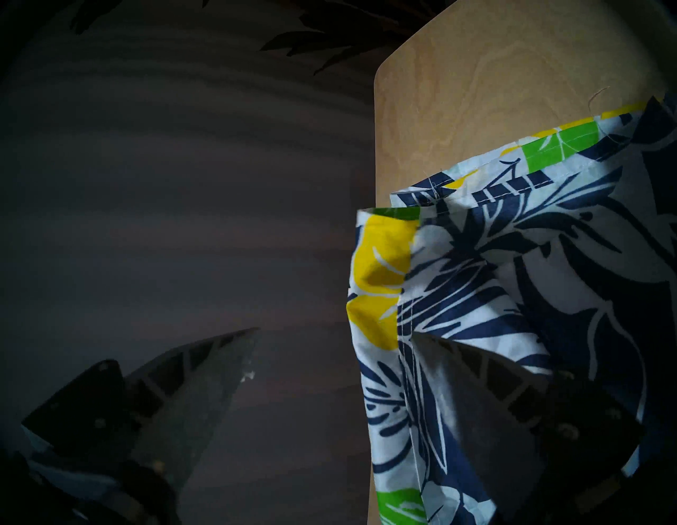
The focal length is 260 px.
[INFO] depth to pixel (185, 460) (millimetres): 64
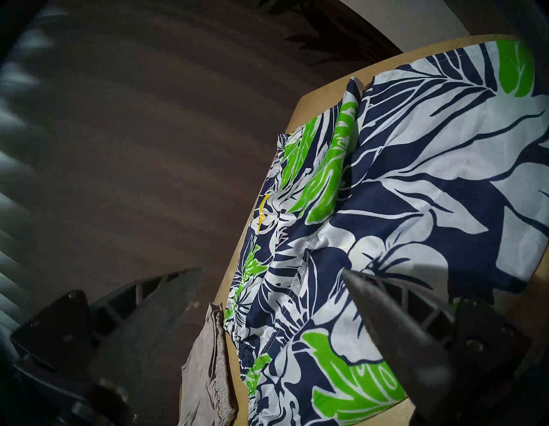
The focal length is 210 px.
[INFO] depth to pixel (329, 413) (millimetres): 131
